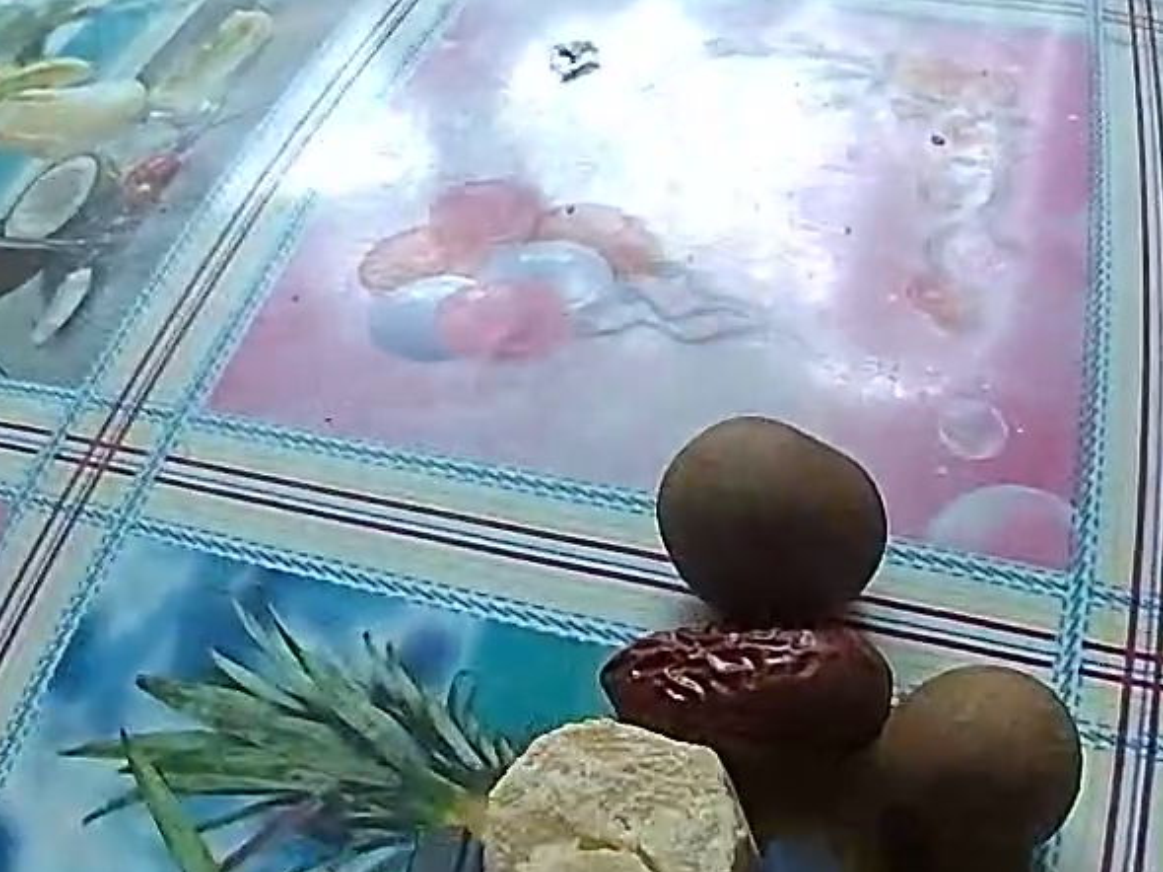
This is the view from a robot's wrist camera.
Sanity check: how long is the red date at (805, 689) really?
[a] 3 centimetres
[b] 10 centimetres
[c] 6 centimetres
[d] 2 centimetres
a
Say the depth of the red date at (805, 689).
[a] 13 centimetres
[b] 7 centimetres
a
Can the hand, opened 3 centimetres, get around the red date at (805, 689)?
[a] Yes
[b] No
a
